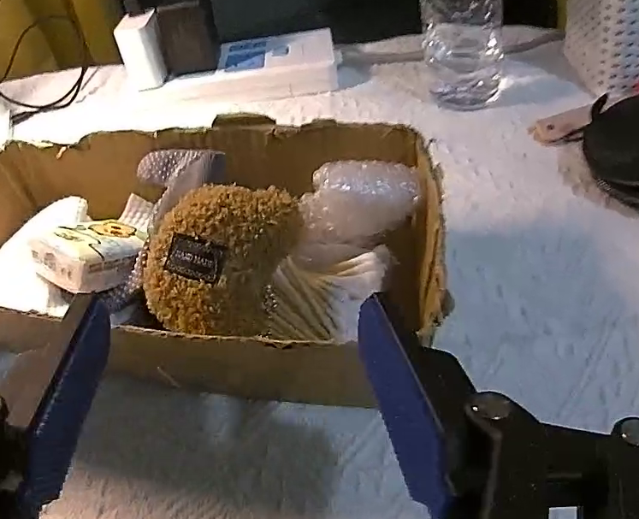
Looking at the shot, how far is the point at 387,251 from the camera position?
0.810ft

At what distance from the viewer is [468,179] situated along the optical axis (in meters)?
0.326

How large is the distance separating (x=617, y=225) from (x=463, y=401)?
24.9cm

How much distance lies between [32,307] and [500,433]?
0.761 feet

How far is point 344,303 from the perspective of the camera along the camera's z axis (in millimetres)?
227

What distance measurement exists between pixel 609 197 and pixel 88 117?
0.429 m

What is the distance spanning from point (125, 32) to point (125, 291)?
24.0cm

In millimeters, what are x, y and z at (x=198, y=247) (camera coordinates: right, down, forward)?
(-48, -4, 205)

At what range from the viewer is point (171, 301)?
205 millimetres

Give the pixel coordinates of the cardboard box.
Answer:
(258, 356)

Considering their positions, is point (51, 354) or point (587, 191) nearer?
point (51, 354)

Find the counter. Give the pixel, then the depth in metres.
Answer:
(541, 288), 0.262 metres

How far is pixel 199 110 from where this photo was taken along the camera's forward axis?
0.413 metres

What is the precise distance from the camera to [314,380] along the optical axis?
207mm

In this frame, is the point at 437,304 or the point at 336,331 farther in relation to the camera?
the point at 336,331

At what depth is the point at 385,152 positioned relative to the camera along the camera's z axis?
0.878ft

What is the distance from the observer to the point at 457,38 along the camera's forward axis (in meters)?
0.339

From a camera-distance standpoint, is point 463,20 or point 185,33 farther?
point 185,33

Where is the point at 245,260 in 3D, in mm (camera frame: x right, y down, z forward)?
(-29, 0, 205)

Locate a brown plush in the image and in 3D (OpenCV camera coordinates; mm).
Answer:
(220, 258), at (-39, 0, 204)
